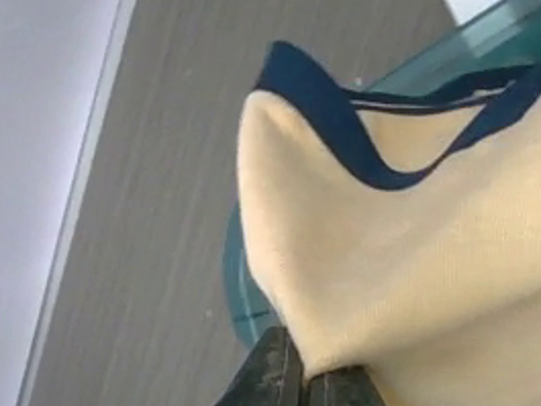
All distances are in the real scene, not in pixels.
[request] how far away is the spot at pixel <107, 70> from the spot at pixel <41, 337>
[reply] About 238 mm apart.
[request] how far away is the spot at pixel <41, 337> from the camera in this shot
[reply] It's about 763 mm away.
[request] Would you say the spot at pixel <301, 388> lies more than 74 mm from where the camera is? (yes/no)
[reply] yes
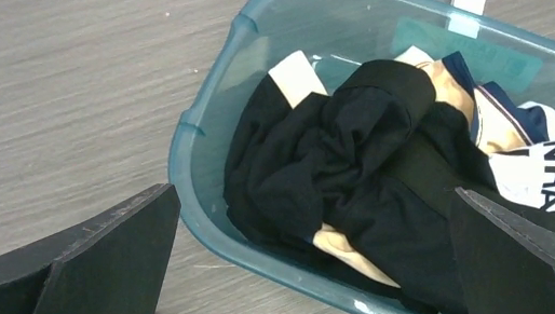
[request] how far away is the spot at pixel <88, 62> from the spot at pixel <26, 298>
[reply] About 418 mm apart.
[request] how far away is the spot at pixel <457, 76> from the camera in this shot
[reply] It's about 347 mm away.
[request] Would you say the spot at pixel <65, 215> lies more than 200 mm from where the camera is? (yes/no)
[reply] yes
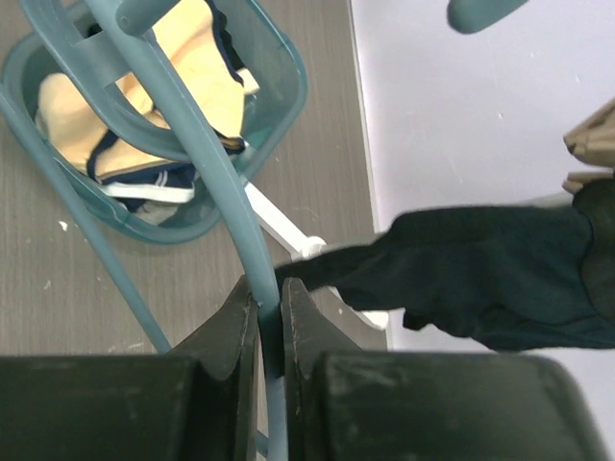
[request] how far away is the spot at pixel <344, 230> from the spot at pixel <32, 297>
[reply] About 472 mm apart.
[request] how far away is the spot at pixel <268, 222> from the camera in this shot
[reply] It's about 589 mm away.
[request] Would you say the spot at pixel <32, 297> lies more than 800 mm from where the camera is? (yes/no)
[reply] no
